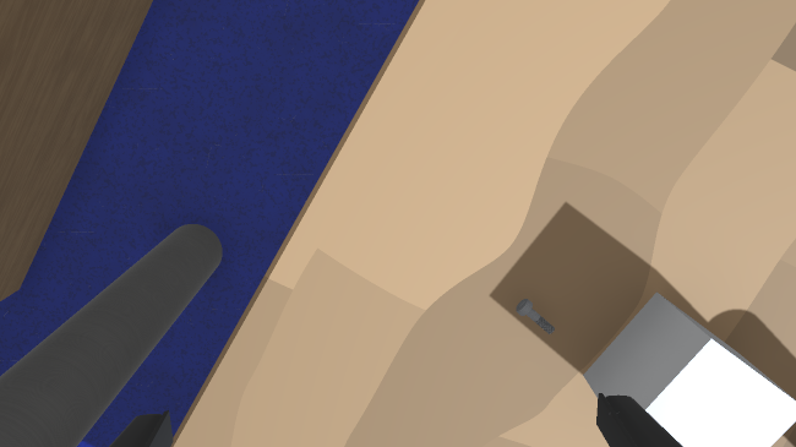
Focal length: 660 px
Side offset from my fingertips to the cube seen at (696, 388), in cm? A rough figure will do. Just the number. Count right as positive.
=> +12
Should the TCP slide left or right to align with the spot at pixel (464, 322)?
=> right
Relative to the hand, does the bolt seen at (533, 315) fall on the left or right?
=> right
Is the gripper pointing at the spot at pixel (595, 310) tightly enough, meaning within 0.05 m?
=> No.
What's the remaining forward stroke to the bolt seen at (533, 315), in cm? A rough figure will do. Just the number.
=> 15
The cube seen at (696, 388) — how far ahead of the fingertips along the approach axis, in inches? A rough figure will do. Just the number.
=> 4
